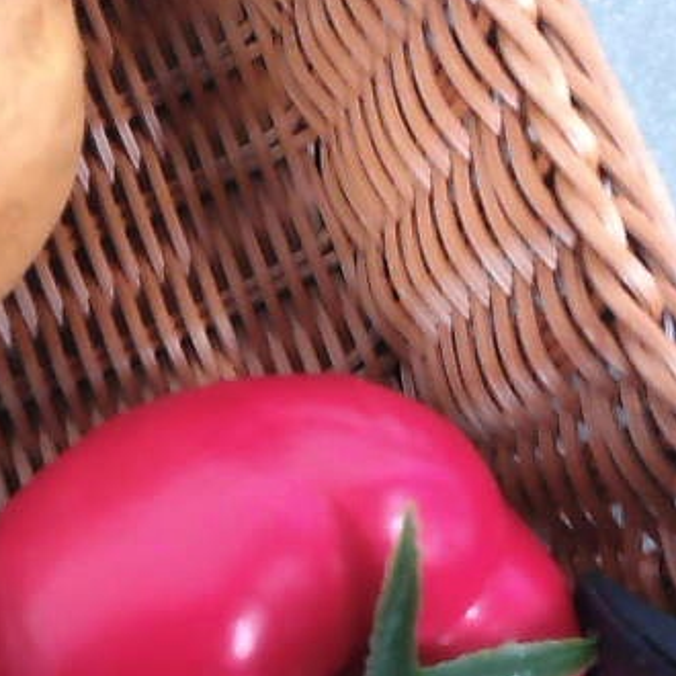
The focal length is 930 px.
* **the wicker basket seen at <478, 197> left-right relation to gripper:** right
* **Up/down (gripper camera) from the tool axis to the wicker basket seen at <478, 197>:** up
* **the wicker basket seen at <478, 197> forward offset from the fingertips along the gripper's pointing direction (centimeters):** 4
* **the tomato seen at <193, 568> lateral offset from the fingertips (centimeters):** 1 to the left
